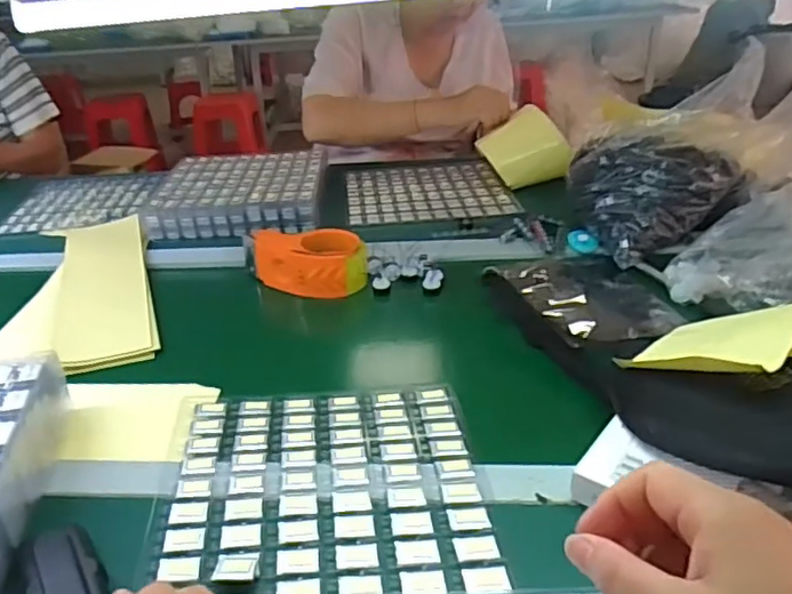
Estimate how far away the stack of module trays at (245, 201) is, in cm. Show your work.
Edges: (141, 210), (318, 198)
Physical span: about 29.3 cm
Apparent span = sqrt((318 - 141)^2 + (210 - 198)^2) = 177 px
Focal length: about 650 px
Distance from the camera = focal length * physical span / apparent span = 650 * 29.3 / 177 = 107.6 cm
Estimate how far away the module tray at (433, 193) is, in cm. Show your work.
Edges: (347, 213), (519, 202)
Physical span: about 28.9 cm
Apparent span = sqrt((519 - 347)^2 + (213 - 202)^2) = 172 px
Distance from the camera = focal length * physical span / apparent span = 650 * 28.9 / 172 = 109.2 cm
